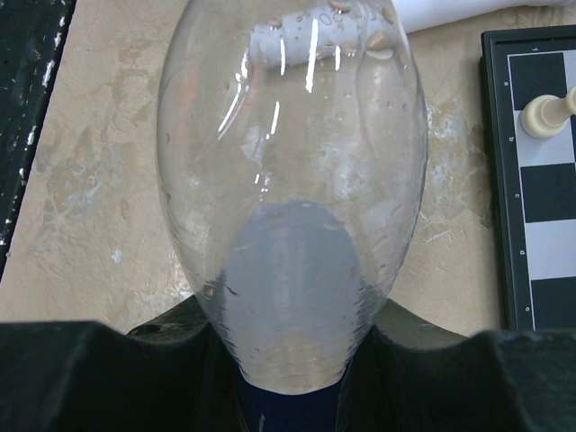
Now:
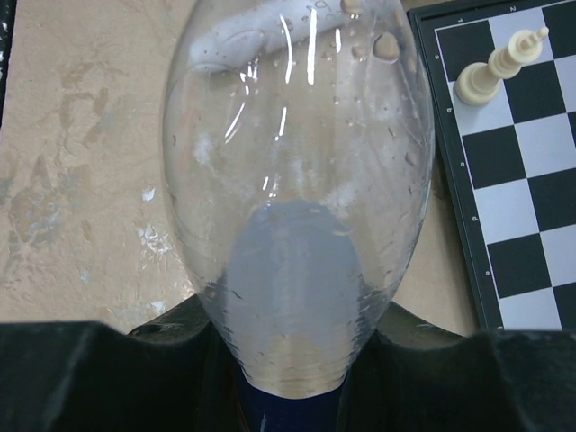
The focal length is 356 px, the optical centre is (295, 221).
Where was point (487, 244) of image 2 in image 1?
[531, 279]
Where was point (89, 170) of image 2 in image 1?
[135, 149]
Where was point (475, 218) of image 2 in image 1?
[523, 252]
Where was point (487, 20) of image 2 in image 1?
[562, 52]
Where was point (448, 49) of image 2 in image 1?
[519, 77]
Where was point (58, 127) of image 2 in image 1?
[109, 100]
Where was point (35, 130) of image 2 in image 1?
[86, 101]
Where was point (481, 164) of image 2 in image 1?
[536, 198]
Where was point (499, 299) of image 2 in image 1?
hidden
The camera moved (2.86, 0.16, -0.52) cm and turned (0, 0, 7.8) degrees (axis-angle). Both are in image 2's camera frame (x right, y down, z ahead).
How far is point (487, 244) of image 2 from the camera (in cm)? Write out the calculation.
Same point in image 1: (531, 279)
Lens distortion: small
Corrected for the turn = (531, 279) rotated by (0, 0, -7.8) degrees = (537, 246)
Disparity in x = 537 − 487 = 50 px
Pixels from centre = 537 − 295 = 242 px
Depth = (focal length × move right − pixels from centre × move ahead) ÷ disparity = (356 × 2.86 − 242 × (-0.52)) ÷ 50 = (1018.16 − (-125.84)) ÷ 50 = 1144 ÷ 50 = 22.9 cm
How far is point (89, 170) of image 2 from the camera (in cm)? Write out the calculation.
Same point in image 1: (135, 149)
Lens distortion: small
Corrected for the turn = (135, 149) rotated by (0, 0, -7.8) degrees = (127, 171)
Disparity in x = 127 − 89 = 38 px
Pixels from centre = 127 − 295 = -168 px
Depth = (focal length × move right − pixels from centre × move ahead) ÷ disparity = (356 × 2.86 − (-168) × (-0.52)) ÷ 38 = (1018.16 − 87.36) ÷ 38 = 930.8 ÷ 38 = 24.5 cm
